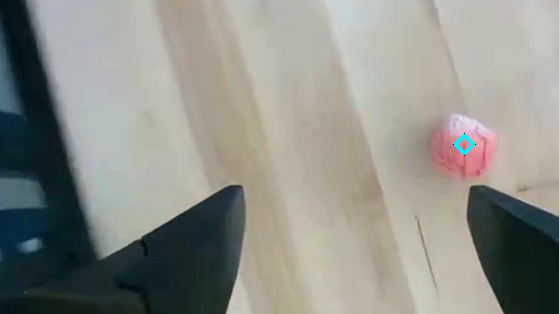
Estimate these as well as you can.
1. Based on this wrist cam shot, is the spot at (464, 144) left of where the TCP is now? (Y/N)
N
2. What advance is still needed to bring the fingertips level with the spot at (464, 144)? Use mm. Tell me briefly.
51 mm along the approach axis.
